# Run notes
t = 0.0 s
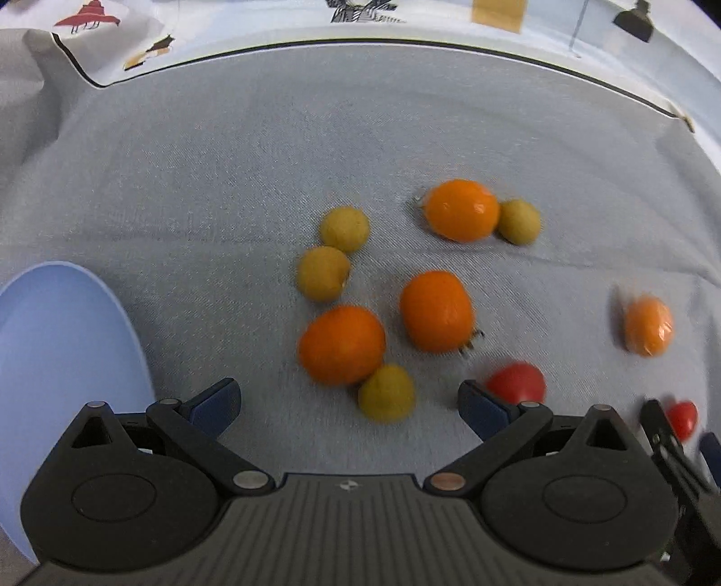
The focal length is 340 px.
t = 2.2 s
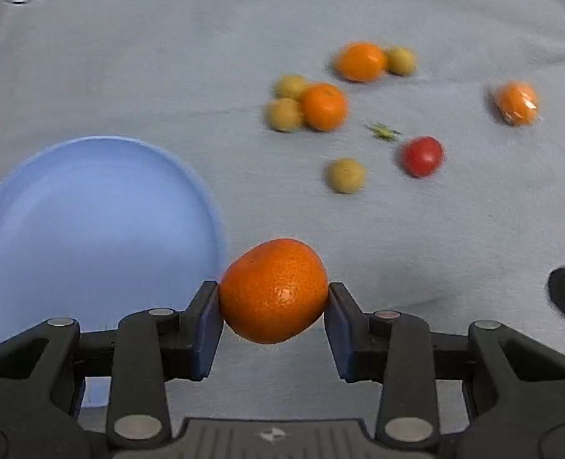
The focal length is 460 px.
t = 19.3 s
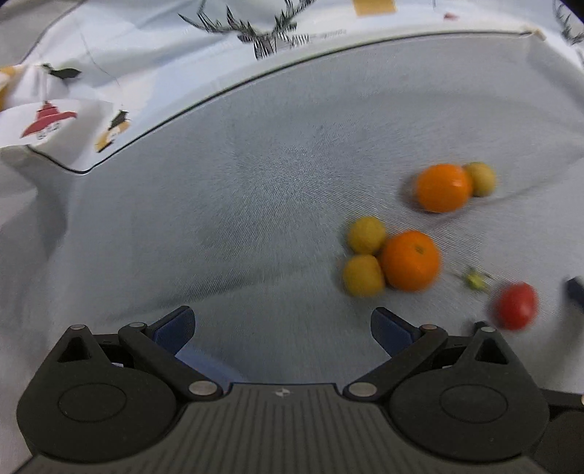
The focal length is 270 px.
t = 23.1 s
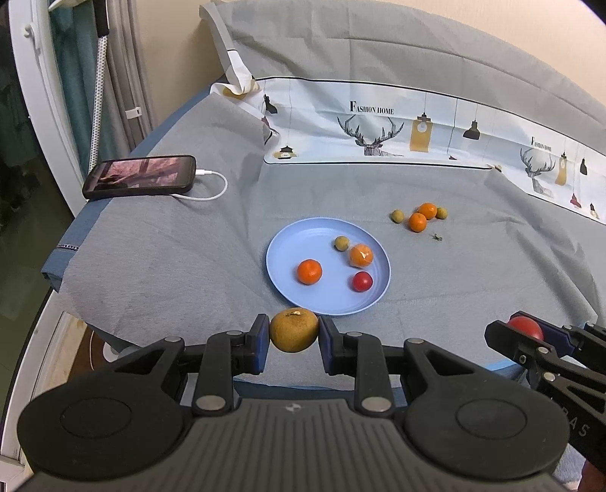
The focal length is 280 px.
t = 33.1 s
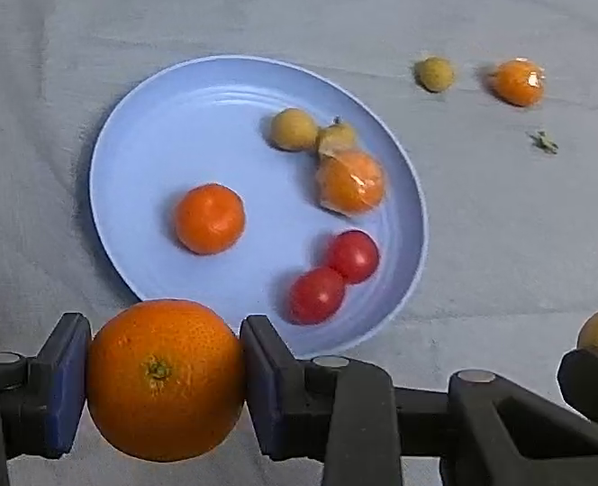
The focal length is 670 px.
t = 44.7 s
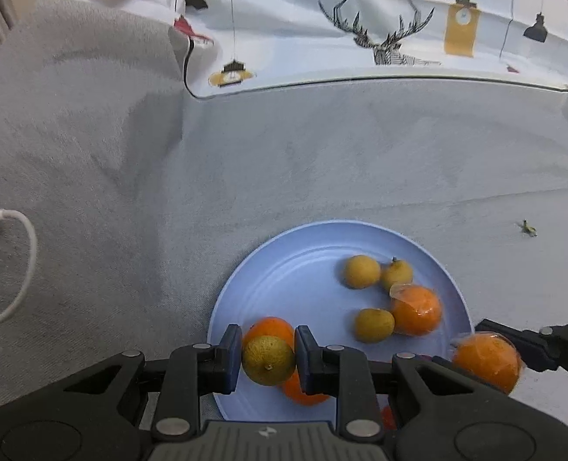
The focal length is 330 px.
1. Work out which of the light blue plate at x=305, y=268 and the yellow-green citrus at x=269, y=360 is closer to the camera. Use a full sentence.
Measured from the camera, the closer of the light blue plate at x=305, y=268 and the yellow-green citrus at x=269, y=360 is the yellow-green citrus.
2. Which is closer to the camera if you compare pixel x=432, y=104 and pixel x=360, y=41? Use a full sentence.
Comparing pixel x=432, y=104 and pixel x=360, y=41, the smaller distance from the camera belongs to pixel x=432, y=104.
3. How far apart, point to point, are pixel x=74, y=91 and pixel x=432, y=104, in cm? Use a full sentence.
In the real scene, pixel x=74, y=91 and pixel x=432, y=104 are separated by 39.6 cm, point to point.
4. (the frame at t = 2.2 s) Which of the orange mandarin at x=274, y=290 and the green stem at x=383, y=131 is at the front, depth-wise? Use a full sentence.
Checking the orange mandarin at x=274, y=290 against the green stem at x=383, y=131, the one with less depth is the orange mandarin.
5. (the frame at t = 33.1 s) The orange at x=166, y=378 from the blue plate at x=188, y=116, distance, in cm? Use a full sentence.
A straight line from the orange at x=166, y=378 to the blue plate at x=188, y=116 would be 29.5 cm long.
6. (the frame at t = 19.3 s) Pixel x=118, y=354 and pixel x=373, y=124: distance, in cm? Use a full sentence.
The vector from pixel x=118, y=354 to pixel x=373, y=124 has a length of 22.4 cm.
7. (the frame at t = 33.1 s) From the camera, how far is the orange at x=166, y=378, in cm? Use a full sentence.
As far as I can tell, the orange at x=166, y=378 is 12.5 cm from the camera.
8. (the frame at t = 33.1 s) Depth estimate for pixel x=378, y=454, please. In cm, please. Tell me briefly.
Pixel x=378, y=454 lies at roughly 8.0 cm from the camera.
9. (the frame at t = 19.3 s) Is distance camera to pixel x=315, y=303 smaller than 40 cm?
Yes.
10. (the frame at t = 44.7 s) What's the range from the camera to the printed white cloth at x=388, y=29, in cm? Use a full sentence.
The estimated depth of the printed white cloth at x=388, y=29 from the camera is 42.6 cm.
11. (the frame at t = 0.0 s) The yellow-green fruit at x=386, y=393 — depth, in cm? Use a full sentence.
The yellow-green fruit at x=386, y=393 appears at a camera distance of 14.0 cm.
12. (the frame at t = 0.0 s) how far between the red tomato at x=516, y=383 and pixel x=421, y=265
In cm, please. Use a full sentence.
As the crow flies, the red tomato at x=516, y=383 to pixel x=421, y=265 is 7.9 cm.
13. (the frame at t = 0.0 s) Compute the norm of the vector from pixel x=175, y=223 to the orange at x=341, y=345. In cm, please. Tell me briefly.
From pixel x=175, y=223 to the orange at x=341, y=345 it is 13.0 cm.
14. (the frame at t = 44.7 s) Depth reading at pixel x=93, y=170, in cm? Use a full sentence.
The estimated depth of pixel x=93, y=170 from the camera is 19.4 cm.
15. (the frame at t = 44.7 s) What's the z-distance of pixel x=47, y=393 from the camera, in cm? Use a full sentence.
Seen from the camera, pixel x=47, y=393 lies at a depth of 5.6 cm.
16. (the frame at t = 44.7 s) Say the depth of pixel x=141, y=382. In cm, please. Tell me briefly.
The range from the camera to pixel x=141, y=382 is 8.4 cm.
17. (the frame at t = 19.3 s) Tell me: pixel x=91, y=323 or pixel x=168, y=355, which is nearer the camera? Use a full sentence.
From the camera's viewpoint, the closer of pixel x=91, y=323 and pixel x=168, y=355 is pixel x=168, y=355.
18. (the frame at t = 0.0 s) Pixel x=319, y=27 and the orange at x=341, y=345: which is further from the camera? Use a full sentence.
Of pixel x=319, y=27 and the orange at x=341, y=345, the one farther from the camera is pixel x=319, y=27.
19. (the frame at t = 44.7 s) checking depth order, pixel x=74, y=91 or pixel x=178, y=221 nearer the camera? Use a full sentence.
Between pixel x=74, y=91 and pixel x=178, y=221, the one more in the foreground is pixel x=74, y=91.
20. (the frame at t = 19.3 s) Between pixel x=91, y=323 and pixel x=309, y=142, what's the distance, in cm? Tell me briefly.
distance from pixel x=91, y=323 to pixel x=309, y=142 is roughly 24.7 cm
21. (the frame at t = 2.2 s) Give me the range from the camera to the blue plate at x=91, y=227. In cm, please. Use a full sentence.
The estimated depth of the blue plate at x=91, y=227 from the camera is 31.9 cm.
